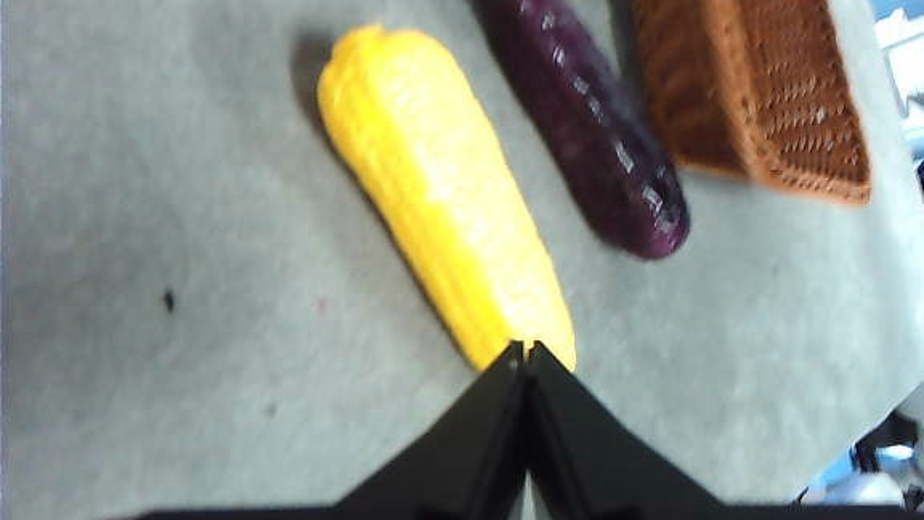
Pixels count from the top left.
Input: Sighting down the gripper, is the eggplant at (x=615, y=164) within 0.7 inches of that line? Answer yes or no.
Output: No
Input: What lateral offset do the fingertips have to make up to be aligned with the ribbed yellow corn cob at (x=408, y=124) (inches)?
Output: Left: 1.3 inches
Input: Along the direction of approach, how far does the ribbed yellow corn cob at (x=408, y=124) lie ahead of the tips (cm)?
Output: Approximately 9.0 centimeters
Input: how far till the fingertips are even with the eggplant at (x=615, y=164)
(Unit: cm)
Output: Approximately 17.7 centimeters
